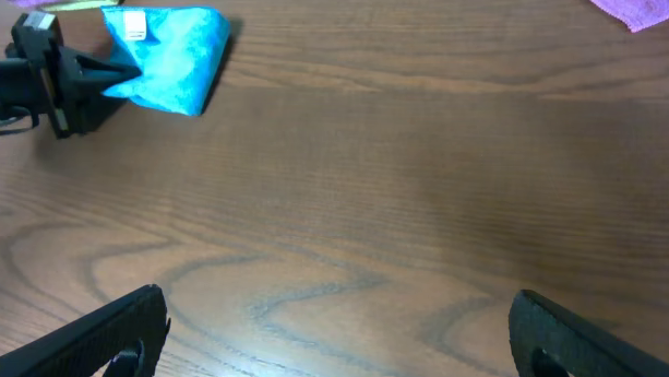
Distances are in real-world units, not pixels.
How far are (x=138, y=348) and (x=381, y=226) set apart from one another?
0.230m

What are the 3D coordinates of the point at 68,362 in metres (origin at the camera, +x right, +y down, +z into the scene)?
(-0.047, 0.031, 0.062)

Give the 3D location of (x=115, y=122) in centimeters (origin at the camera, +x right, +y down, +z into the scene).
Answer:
(-25.6, -7.7, 41.0)

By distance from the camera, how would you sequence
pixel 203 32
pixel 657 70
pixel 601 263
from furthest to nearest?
pixel 203 32 > pixel 657 70 > pixel 601 263

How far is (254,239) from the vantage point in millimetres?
317

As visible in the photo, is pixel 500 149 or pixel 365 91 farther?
pixel 365 91

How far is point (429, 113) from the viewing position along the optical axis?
32.7cm

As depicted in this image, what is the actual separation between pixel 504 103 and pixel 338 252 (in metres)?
0.198

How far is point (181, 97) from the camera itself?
0.368m

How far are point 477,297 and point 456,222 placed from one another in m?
0.059

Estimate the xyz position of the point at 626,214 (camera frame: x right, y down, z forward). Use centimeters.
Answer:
(21.7, 1.9, 26.1)

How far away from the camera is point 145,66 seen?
0.388m

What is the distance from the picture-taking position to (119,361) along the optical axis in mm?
83

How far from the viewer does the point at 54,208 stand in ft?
1.250

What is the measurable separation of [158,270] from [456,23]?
14.93 inches

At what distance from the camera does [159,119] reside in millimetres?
396

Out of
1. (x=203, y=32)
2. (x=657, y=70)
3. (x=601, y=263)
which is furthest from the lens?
(x=203, y=32)

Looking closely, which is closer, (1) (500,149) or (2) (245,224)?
(1) (500,149)

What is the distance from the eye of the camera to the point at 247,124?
36.8 cm

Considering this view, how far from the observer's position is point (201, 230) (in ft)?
1.089

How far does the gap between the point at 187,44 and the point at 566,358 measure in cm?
41.5

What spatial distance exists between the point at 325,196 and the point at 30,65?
1.039 ft
